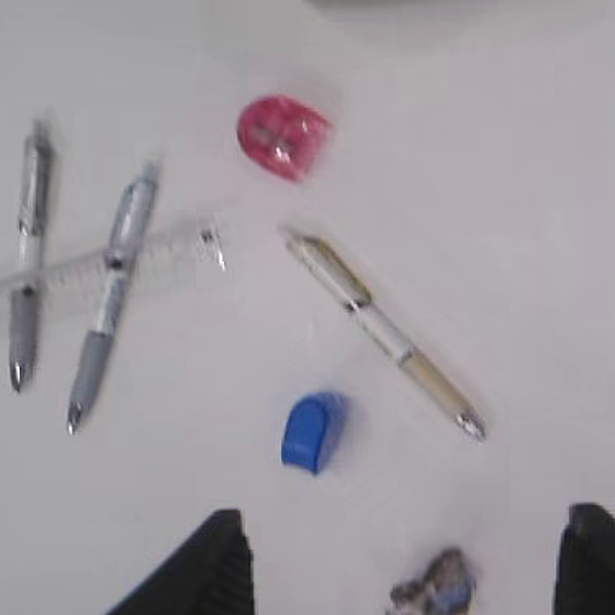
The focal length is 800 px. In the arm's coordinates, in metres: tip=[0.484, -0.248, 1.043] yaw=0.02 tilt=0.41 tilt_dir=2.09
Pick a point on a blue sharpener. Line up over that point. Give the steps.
Blue sharpener: at (316, 417)
Where the gripper would land: (502, 377)
Error right in the image ≈ -0.081 m
Error up in the image ≈ -0.016 m
Image right, in the arm's axes = (cos(yaw), sin(yaw)) = (cos(0.02), sin(0.02)) = (1.000, 0.020)
Image up, in the arm's axes = (-sin(yaw), cos(yaw)) = (-0.020, 1.000)
Move = error right × image right + error up × image up = -0.081 × (1.000, 0.020) + (-0.016) × (-0.020, 1.000) = (-0.081, -0.018) m
Goal = tip + move = (0.484, -0.248) + (-0.081, -0.018) = (0.403, -0.266) m
Distance to move = √((-0.081)² + (-0.018)²) = 0.083 m
Lined up before moving (within 0.02 m)? 0.083 ≥ 0.02, so no
